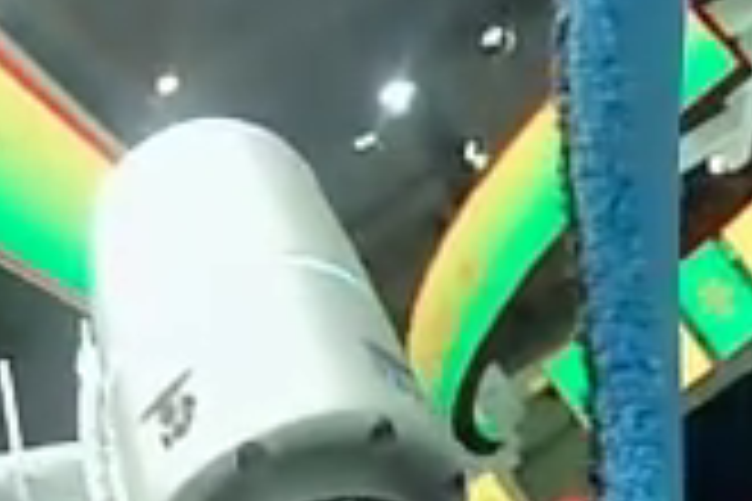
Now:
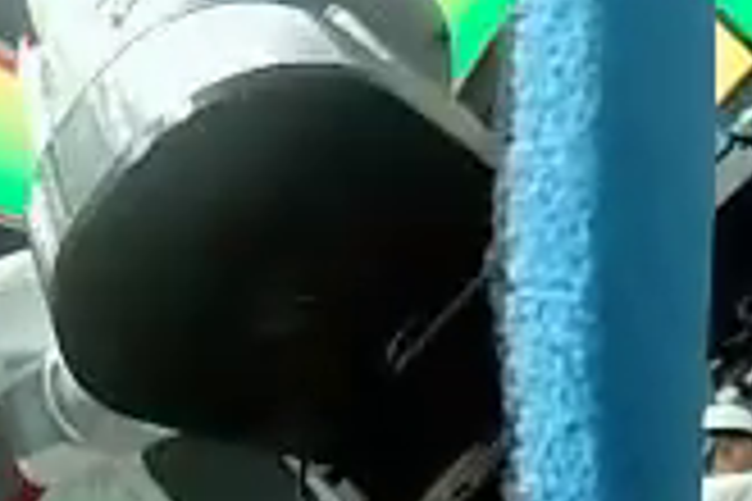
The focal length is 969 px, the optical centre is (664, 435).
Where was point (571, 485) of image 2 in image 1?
moved
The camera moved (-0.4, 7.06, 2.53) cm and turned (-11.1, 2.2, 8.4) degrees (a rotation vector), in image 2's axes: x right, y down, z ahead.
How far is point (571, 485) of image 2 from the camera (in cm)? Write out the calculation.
Same point in image 1: it moved, so can't triangulate
Depth by eye ≈ 6.5 cm
